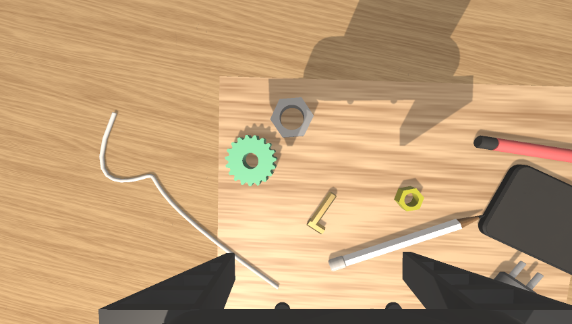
Could you estimate how far the phone at pixel (532,216) is from the camera? A rough figure will do.
Answer:
roughly 8 inches
Check whether the distance from the camera to the marker at pixel (523,148) is below 3 inches.
Answer:
no
From this vantage point, how far off is the gear at pixel (241,164)? A rough figure will do.
Answer:
roughly 8 inches
need distance the nut at pixel (289,105) to the marker at pixel (523,148)
A rough figure will do.
Answer:
roughly 8 inches
How far does the hex key at pixel (320,213) sit from the phone at pixel (532,216)? A rough figure will do.
Answer:
roughly 7 inches
Is the nut at pixel (289,105) at less than 10 inches from the camera?
Answer:
yes
In this picture, how far from the camera is the pencil at pixel (401,242)? A rough figure will do.
Answer:
roughly 8 inches
In this picture, how far from the camera is the hex key at pixel (320,213)? A rough figure will do.
Answer:
roughly 8 inches
